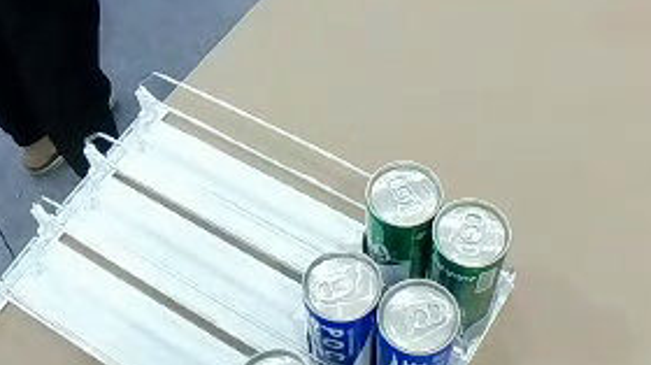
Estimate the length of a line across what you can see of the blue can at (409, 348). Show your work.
Physical size ~ 4.4 cm
Edge pixels: (380, 348), (452, 348)
Size in the image = 452 - 380 = 72 px
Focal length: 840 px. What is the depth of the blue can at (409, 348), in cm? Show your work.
Depth = focal length * physical size / size in the image = 840 * 4.4 / 72 = 51.3 cm
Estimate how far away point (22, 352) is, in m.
0.682
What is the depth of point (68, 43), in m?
1.309
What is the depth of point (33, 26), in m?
1.244
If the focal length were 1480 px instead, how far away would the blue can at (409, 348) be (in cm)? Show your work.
Depth = focal length * physical size / size in the image = 1480 * 4.4 / 72 = 90.4 cm
